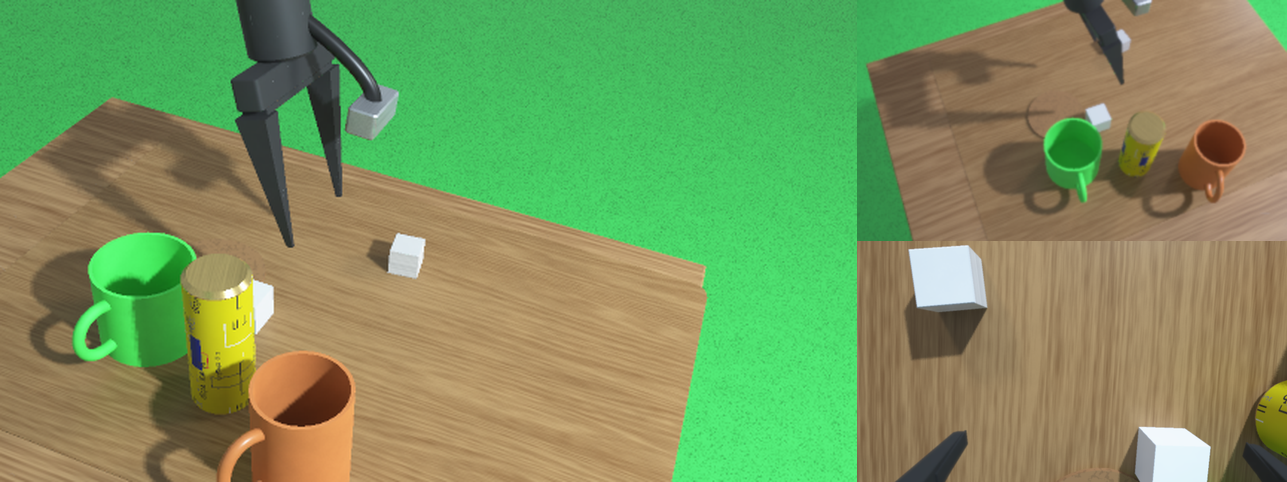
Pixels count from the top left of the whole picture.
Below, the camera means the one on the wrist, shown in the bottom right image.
Is the block @ (1171,464) found on the right side of the jaws from the camera's view? Yes
by how far is the block @ (1171,464) above or below the gripper axis in the wrist cam image 2.0 inches down
